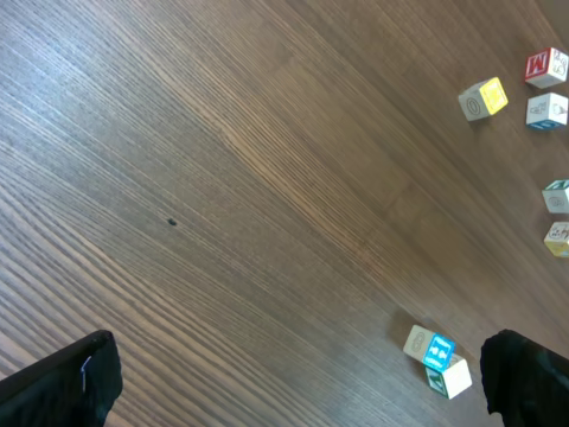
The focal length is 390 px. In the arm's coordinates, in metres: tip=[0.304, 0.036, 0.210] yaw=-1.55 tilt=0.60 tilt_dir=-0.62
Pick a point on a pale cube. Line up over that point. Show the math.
Pale cube: pixel (563, 193)
Spot straight below the gripper: (197, 259)
Offset right in the picture ~ 0.393 m
Offset up in the picture ~ 0.064 m
Picture right, in the arm's axes = (cos(yaw), sin(yaw)) = (cos(-1.55), sin(-1.55)) = (0.021, -1.000)
Picture up, in the arm's axes = (-sin(yaw), cos(yaw)) = (1.000, 0.021)
Move = offset right * picture right + offset up * picture up = 0.393 * (0.021, -1.000) + 0.064 * (1.000, 0.021) = (0.072, -0.392) m
Goal = tip + move = (0.304, 0.036) + (0.072, -0.392) = (0.376, -0.356) m
Distance to move = sqrt(0.072**2 + (-0.392)**2) = 0.399 m
Lined up before the move (within 0.02 m)? 0.399 >= 0.02, so no
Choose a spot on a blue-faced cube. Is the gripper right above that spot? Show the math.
Blue-faced cube: pixel (548, 106)
Spot straight below the gripper: (197, 259)
Offset right in the picture ~ 0.364 m
Offset up in the picture ~ 0.158 m
Picture right, in the arm's axes = (cos(yaw), sin(yaw)) = (cos(-1.55), sin(-1.55)) = (0.021, -1.000)
Picture up, in the arm's axes = (-sin(yaw), cos(yaw)) = (1.000, 0.021)
Move = offset right * picture right + offset up * picture up = 0.364 * (0.021, -1.000) + 0.158 * (1.000, 0.021) = (0.166, -0.361) m
Goal = tip + move = (0.304, 0.036) + (0.166, -0.361) = (0.470, -0.325) m
Distance to move = sqrt(0.166**2 + (-0.361)**2) = 0.397 m
Lined up (within 0.02 m)? 0.397 >= 0.02, so no
